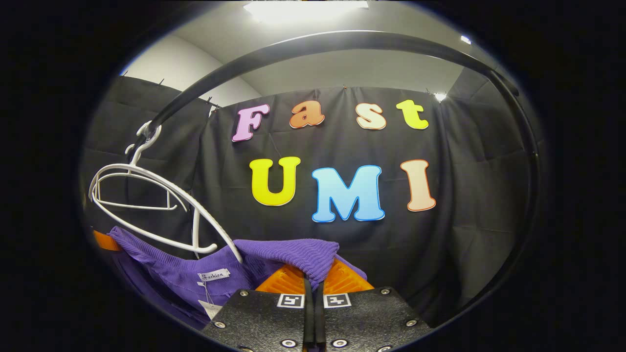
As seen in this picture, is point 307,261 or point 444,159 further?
point 444,159

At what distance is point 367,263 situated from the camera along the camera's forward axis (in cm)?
59.1

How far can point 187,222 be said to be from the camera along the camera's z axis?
2.754ft

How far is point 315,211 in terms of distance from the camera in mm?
722

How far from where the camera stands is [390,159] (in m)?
0.71

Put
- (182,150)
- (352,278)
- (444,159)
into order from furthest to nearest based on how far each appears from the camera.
1. (182,150)
2. (444,159)
3. (352,278)

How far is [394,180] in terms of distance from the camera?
678mm

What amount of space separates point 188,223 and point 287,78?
2747 millimetres

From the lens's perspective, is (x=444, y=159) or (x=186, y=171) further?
(x=186, y=171)

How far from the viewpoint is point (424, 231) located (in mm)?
576

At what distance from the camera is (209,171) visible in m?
0.90

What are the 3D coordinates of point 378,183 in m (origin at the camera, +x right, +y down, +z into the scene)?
(0.302, 0.018, 0.695)

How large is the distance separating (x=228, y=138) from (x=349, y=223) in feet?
3.24

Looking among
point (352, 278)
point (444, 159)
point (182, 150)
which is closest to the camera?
point (352, 278)

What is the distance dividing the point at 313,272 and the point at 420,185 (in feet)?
2.47

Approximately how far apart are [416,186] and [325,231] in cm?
50.2

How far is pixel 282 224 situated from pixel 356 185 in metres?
0.42

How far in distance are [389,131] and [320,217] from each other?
62.9 cm

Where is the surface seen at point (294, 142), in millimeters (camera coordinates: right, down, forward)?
(-114, -239, 856)

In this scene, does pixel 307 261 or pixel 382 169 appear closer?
pixel 307 261

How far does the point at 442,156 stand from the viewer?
623 mm

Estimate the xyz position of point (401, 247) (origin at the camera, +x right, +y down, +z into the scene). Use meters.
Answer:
(0.405, 0.355, 0.584)

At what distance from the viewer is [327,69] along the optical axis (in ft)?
6.29
